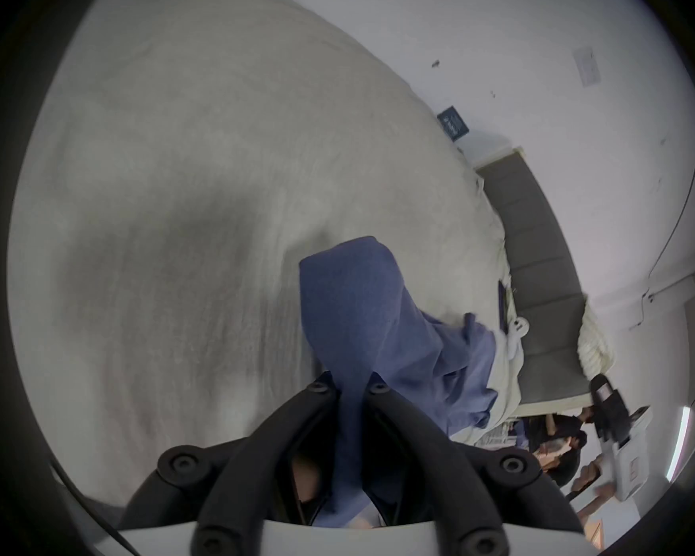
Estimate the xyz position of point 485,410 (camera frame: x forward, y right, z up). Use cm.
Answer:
(31.2, 25.0, -24.3)

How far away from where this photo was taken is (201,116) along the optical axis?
4.73 inches

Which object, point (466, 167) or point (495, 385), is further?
point (466, 167)

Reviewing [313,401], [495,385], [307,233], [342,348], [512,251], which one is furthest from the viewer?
[512,251]

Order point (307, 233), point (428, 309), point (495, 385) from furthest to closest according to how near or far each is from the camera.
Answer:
point (495, 385) > point (428, 309) > point (307, 233)

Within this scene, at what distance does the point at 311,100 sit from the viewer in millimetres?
213

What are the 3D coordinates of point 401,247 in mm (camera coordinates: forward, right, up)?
(267, 66, 37)

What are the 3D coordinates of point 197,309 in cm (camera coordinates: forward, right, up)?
(10.8, -8.4, -1.8)

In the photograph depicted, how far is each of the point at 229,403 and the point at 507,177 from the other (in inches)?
48.51

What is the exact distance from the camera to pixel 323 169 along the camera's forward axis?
0.20 meters

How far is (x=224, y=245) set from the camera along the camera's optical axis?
0.415 feet

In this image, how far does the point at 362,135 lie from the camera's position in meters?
0.27

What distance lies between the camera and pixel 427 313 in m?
0.28

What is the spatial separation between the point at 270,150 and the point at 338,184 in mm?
76

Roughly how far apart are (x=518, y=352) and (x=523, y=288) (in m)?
0.23

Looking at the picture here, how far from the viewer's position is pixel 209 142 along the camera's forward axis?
0.12 metres

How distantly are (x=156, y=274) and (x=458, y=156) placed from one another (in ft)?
3.38

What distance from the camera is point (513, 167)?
0.81 metres

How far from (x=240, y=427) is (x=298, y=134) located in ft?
0.80

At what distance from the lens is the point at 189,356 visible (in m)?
0.10

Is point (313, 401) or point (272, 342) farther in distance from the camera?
point (272, 342)

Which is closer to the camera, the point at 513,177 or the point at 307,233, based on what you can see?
the point at 307,233

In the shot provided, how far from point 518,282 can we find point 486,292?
0.33m
